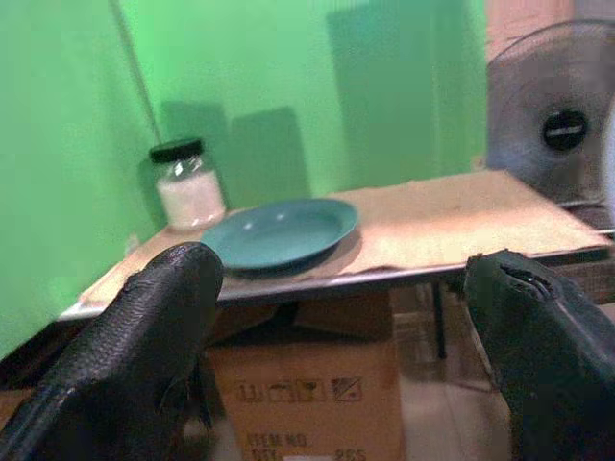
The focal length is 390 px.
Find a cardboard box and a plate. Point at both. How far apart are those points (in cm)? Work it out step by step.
Cardboard box: pixel (306, 370), depth ≈ 65.6 cm
Plate: pixel (284, 232), depth ≈ 57.7 cm
Offset across the image ≈ 23.3 cm
Depth offset = 65.6 - 57.7 = 7.9 cm
Total distance = sqrt(offset across the image^2 + depth offset^2) = sqrt(23.3^2 + 7.9^2) = 24.6 cm
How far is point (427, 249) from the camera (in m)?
0.48
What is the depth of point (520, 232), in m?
0.48
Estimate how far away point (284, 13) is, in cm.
61.9
